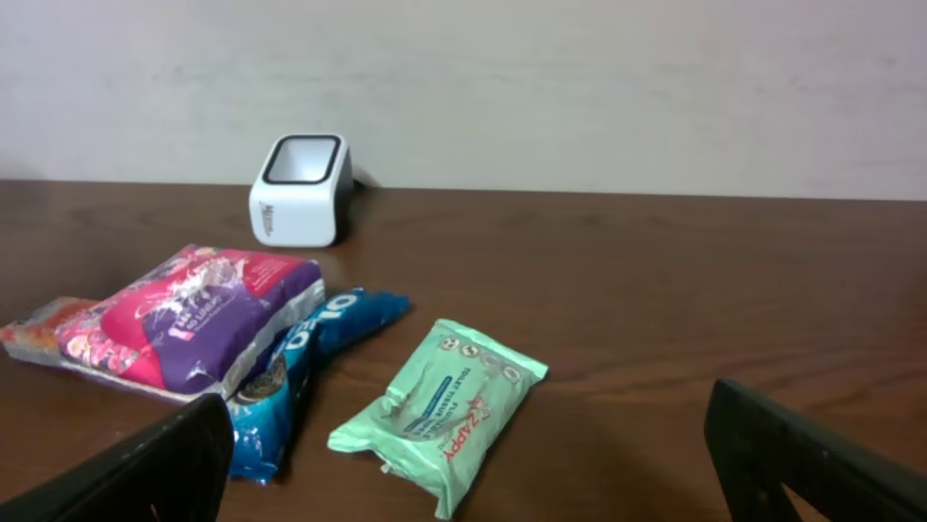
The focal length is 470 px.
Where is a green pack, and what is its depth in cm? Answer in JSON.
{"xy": [429, 427], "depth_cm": 25.7}
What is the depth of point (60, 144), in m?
0.646
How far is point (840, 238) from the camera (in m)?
0.492
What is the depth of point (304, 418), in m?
0.304
